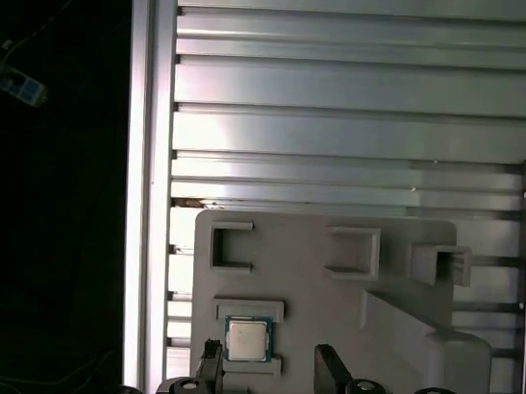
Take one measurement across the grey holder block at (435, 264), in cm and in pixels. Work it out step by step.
Physical span ≈ 4.3 cm
Endpoints: (411, 264), (470, 266)
Span in the image = √((470 - 411)² + (266 - 264)²) = 59 px
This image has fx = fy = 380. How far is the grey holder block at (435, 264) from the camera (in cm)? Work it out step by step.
Distance from the camera = focal length · physical span / span in the image = 380 · 4.3 / 59 = 27.7 cm
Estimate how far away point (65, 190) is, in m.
1.134
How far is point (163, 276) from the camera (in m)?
0.322
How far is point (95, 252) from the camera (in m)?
1.147
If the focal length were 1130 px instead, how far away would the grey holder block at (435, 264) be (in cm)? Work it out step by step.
Distance from the camera = focal length · physical span / span in the image = 1130 · 4.3 / 59 = 82.4 cm
